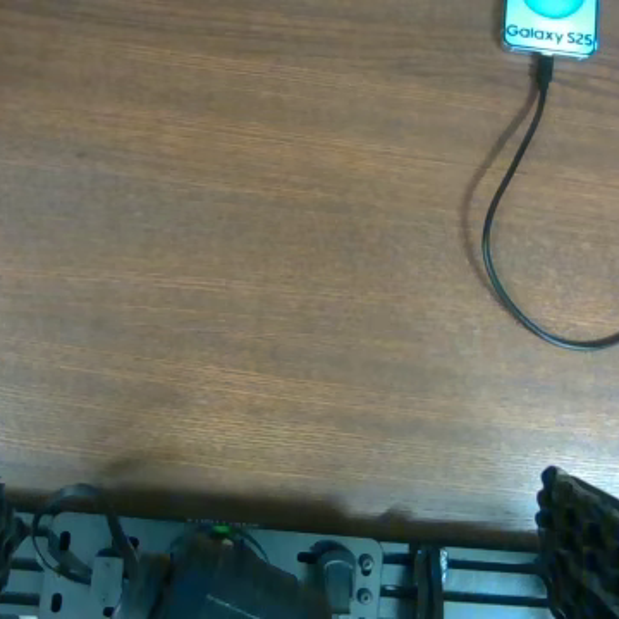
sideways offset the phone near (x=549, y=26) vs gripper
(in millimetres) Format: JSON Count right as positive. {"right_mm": 194}
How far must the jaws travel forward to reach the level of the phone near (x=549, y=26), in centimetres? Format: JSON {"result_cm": 38.1}
